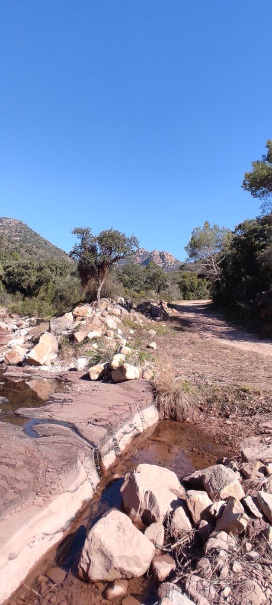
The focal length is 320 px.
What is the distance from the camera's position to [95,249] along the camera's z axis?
1727 cm

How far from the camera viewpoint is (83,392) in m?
6.79

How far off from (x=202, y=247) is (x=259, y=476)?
26939mm

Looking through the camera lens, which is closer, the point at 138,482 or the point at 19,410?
the point at 138,482

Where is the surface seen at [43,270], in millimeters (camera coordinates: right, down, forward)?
(-9004, -3143, 30657)

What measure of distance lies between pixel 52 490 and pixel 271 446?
2.94 metres

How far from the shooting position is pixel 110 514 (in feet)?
10.3

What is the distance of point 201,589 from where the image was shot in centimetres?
238

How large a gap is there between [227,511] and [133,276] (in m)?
37.6

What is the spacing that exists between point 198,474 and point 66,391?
154 inches

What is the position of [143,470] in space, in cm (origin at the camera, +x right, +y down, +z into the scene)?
(8, 196, 381)

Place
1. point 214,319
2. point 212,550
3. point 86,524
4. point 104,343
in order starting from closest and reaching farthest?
point 212,550
point 86,524
point 104,343
point 214,319

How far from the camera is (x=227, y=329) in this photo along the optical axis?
15.7 metres

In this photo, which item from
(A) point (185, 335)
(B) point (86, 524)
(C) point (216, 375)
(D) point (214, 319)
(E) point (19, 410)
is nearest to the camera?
(B) point (86, 524)

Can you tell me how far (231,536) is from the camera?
286 centimetres

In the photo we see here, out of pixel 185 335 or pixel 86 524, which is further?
pixel 185 335

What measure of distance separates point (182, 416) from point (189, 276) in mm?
36496

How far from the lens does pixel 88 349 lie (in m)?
10.0

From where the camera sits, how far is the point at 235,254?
24802 mm

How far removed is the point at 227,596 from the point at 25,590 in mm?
1618

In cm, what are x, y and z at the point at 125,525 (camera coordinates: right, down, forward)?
(-10, 205, 302)

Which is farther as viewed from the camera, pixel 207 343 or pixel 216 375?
pixel 207 343

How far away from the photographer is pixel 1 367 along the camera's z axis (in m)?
9.38
